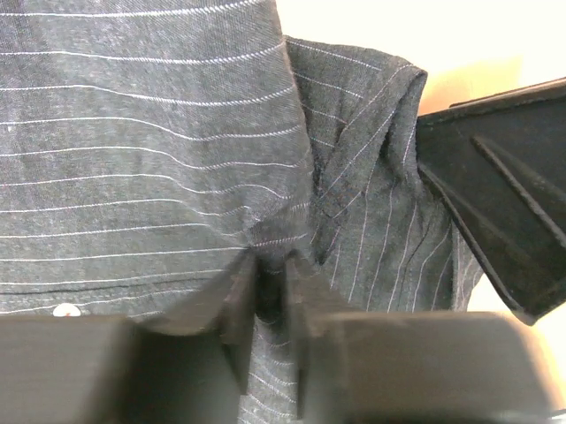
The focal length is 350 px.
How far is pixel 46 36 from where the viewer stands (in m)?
0.121

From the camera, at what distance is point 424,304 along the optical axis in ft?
0.575

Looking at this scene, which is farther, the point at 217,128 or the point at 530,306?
the point at 217,128

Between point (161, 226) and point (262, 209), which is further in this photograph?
point (161, 226)

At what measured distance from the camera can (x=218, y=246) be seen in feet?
0.516

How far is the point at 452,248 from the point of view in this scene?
166mm

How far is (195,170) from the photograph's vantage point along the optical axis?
130 millimetres

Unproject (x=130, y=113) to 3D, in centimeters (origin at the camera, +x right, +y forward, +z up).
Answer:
(-5.9, 13.1, 4.0)

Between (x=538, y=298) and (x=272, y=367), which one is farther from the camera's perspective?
(x=272, y=367)

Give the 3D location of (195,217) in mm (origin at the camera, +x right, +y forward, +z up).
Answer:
(-39, 151, 0)

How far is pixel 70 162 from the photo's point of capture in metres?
0.141

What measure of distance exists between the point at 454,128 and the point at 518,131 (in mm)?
22

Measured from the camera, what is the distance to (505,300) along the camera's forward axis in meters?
0.104

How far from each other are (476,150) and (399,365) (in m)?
0.102

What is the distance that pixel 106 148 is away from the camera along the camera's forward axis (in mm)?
140

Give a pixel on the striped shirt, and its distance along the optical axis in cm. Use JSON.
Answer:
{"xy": [150, 150], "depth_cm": 13.8}

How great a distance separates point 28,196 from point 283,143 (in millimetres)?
112

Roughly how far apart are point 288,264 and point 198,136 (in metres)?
0.055
